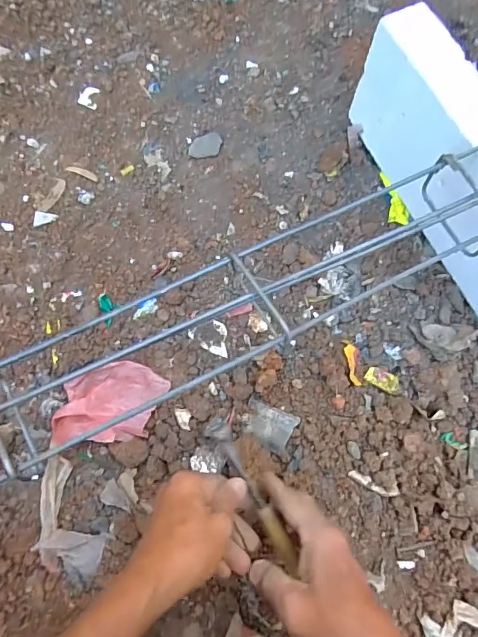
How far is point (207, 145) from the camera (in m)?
0.777
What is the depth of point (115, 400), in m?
0.589
